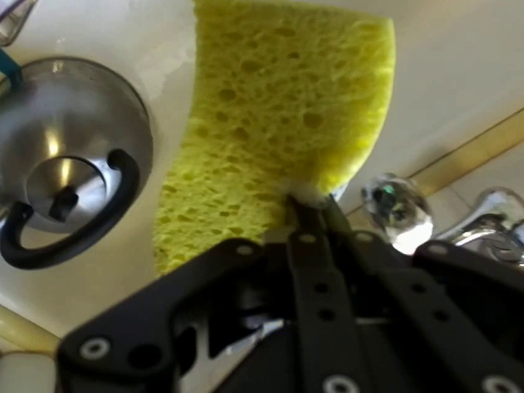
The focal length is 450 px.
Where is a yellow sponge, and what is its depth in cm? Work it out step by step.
Position in the image: (296, 59)
Edges: (260, 234), (298, 3)
Span in the image = sqrt((298 - 260)^2 + (234 - 3)^2) = 234 px
True span ≈ 7.7 cm
Distance from the camera = focal length * true span / span in the image = 450 * 7.7 / 234 = 14.8 cm
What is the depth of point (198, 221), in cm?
15.7
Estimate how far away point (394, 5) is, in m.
0.543
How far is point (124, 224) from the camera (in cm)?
63.7
